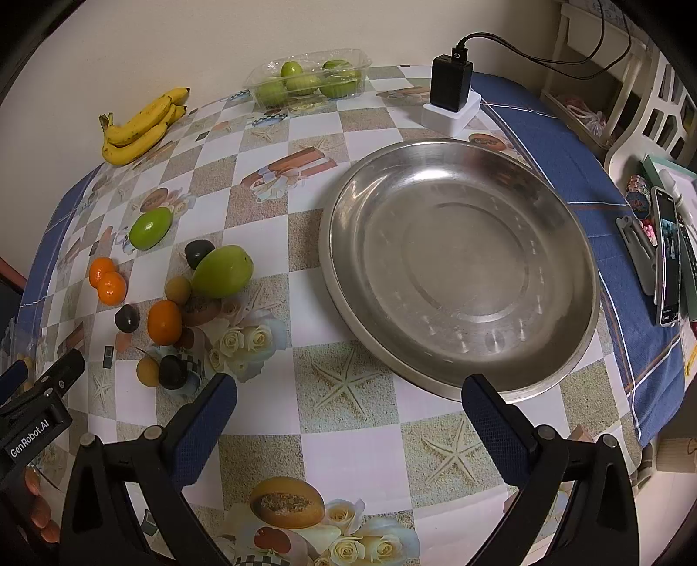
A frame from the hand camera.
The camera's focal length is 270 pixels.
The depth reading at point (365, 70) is 27 centimeters.
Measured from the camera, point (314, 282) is 20 centimeters away.
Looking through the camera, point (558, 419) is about 14 centimeters away.
